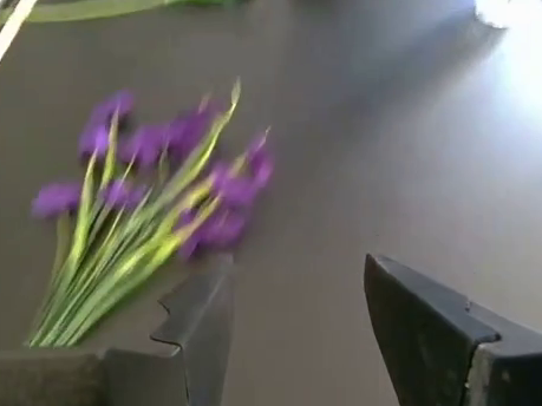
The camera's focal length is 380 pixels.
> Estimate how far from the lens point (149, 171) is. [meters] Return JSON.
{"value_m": 0.313}
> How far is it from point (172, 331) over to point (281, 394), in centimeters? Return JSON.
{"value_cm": 19.2}
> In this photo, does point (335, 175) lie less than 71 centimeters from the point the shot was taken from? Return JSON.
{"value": true}
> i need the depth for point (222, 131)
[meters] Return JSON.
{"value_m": 0.352}
